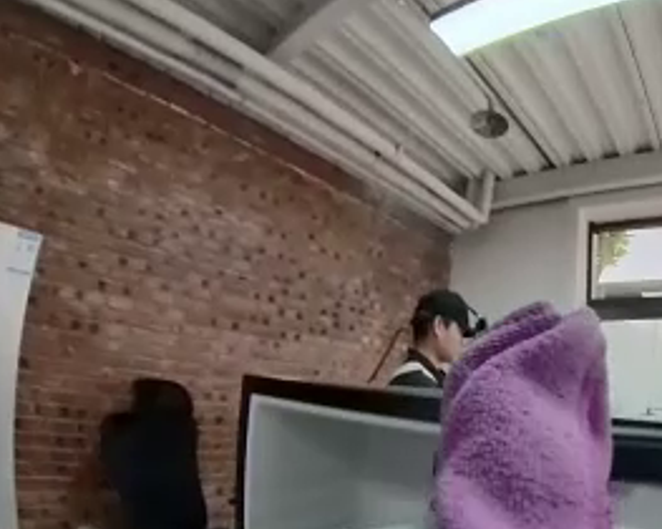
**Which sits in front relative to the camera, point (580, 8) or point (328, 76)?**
point (580, 8)

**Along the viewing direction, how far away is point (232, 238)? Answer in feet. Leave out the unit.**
6.7

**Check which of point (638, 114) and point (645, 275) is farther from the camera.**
point (645, 275)

